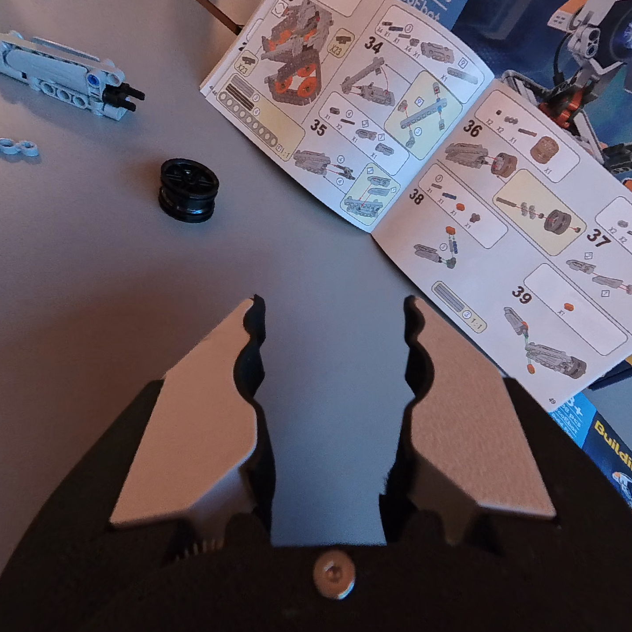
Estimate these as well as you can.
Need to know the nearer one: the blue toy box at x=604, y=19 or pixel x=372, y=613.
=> pixel x=372, y=613
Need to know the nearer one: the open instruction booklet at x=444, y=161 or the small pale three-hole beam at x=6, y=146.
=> the small pale three-hole beam
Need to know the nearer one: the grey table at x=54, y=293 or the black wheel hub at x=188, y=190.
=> the grey table
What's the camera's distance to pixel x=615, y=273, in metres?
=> 0.206 metres
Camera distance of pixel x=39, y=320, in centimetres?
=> 15.2 centimetres
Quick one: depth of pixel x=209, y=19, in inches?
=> 15.2 inches
